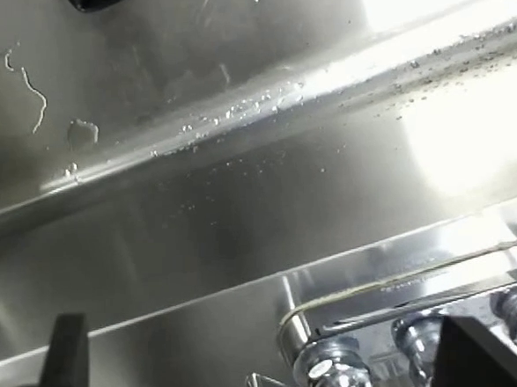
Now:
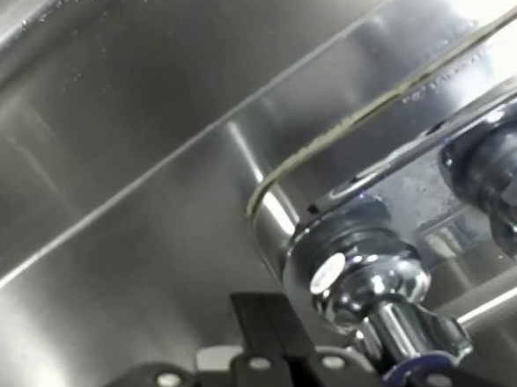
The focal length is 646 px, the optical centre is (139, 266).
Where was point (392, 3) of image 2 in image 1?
[394, 240]
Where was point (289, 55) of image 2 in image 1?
[328, 249]
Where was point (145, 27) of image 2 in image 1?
[241, 192]
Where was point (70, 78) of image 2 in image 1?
[184, 205]
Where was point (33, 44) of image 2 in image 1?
[157, 169]
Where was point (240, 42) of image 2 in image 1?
[301, 228]
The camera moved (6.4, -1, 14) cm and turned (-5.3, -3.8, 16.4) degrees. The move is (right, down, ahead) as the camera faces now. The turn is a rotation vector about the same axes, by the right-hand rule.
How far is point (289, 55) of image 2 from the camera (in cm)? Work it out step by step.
Same point in image 1: (328, 249)
Lens distortion: small
With the camera's turn undone = (328, 249) rotated by (5.3, 3.8, -16.4) degrees = (356, 128)
Shift in y = 128 - 55 = 73 px
Pixels from centre = 128 - 266 = -138 px
Depth = (focal length * move down - pixels from centre * move ahead) / shift = (646 * (-1) - (-138) * 14) / 73 = (-646 - (-1932)) / 73 = 1286 / 73 = 17.6 cm
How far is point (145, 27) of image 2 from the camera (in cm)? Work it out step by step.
Same point in image 1: (241, 192)
Lens distortion: small
With the camera's turn undone = (241, 192) rotated by (5.3, 3.8, -16.4) degrees = (252, 97)
Shift in x = 252 - 145 = 107 px
Pixels from centre = 252 - 139 = 113 px
Depth = (focal length * move right - pixels from centre * move ahead) / shift = (646 * 6.4 - 113 * 14) / 107 = (4134.4 - 1582) / 107 = 2552.4 / 107 = 23.9 cm
